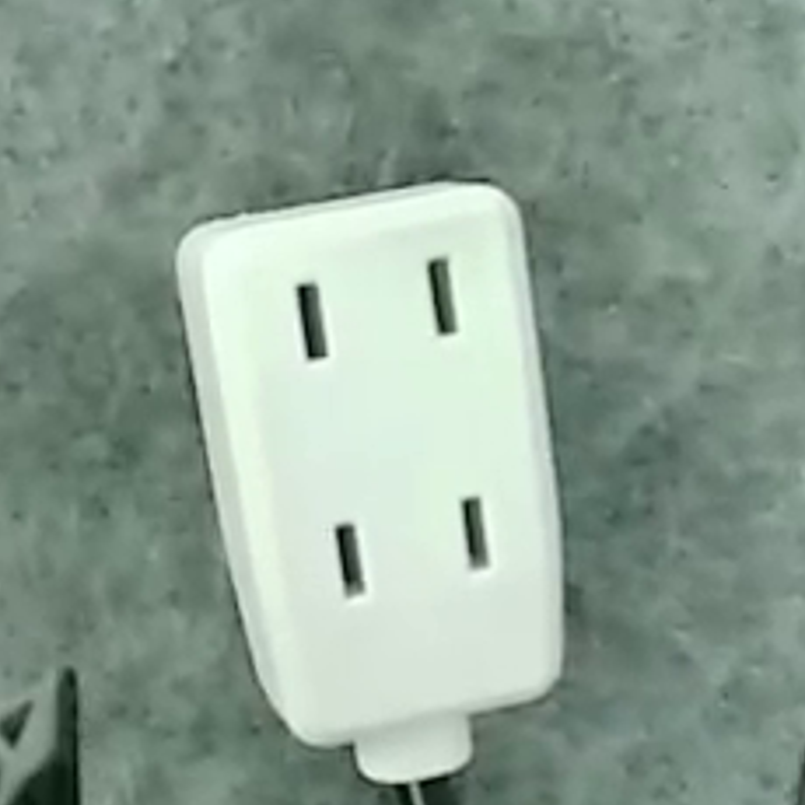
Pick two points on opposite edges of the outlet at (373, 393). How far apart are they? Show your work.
Actual size ≈ 4.8 cm
Endpoints: (341, 202), (427, 716)
Size in the image = √((427 − 341)² + (716 − 202)²) = 521 px
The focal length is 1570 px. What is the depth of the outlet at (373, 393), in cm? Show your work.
Distance = focal length × actual size ÷ size in the image = 1570 × 4.8 ÷ 521 = 14.5 cm
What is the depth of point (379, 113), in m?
0.164
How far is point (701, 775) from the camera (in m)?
0.170
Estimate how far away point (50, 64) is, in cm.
15.9
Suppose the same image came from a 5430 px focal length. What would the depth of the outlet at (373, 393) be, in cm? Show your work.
Distance = focal length × actual size ÷ size in the image = 5430 × 4.8 ÷ 521 = 50.0 cm
